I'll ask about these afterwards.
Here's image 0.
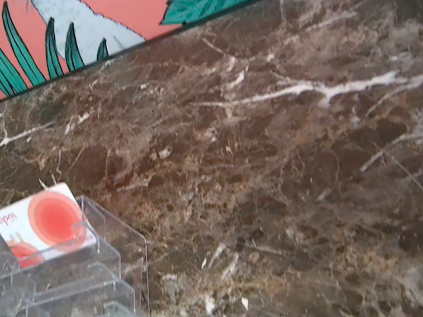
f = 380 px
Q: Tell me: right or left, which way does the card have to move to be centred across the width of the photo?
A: right
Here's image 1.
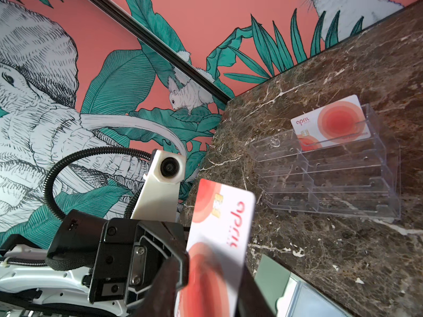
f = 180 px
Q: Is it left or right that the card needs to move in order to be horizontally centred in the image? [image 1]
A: left
